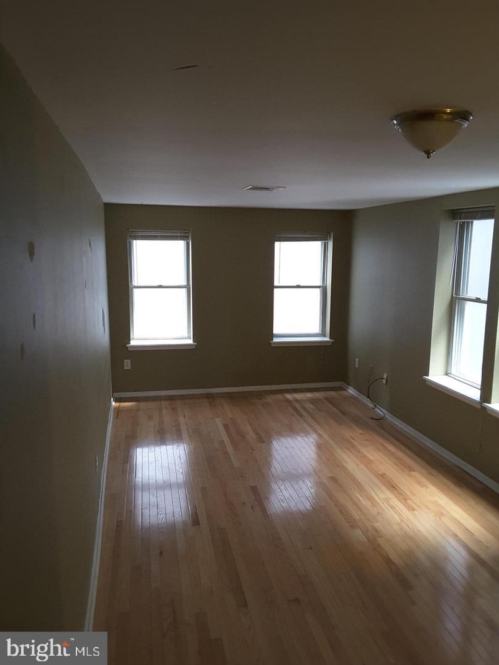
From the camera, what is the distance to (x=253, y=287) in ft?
19.8

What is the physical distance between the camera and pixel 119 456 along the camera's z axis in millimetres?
4279

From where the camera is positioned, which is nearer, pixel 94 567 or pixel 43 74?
pixel 43 74

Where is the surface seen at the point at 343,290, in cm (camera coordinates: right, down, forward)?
(122, -55, 632)

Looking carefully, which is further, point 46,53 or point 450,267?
point 450,267

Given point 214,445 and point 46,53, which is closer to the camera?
point 46,53

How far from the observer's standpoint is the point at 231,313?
6020mm

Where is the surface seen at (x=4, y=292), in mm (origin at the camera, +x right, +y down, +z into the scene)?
(-537, -88, 1065)

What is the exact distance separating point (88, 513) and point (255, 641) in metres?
1.03

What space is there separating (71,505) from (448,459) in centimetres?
340

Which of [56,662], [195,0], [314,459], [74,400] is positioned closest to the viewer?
[195,0]

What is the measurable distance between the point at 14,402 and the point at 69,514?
95 cm

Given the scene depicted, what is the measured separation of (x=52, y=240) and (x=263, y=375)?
470 centimetres

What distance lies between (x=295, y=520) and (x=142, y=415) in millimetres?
2505

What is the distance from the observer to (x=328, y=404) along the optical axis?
18.9 feet

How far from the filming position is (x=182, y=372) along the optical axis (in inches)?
237

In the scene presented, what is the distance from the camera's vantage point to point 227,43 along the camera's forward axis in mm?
1087

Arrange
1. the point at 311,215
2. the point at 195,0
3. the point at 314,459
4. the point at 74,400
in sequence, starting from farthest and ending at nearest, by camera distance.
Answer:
1. the point at 311,215
2. the point at 314,459
3. the point at 74,400
4. the point at 195,0

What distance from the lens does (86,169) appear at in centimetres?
301

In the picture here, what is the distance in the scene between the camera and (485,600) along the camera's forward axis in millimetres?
2559

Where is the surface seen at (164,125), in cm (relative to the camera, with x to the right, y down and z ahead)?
(-32, -78, 183)

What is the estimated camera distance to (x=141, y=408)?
5501mm

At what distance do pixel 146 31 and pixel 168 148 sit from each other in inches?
49.8
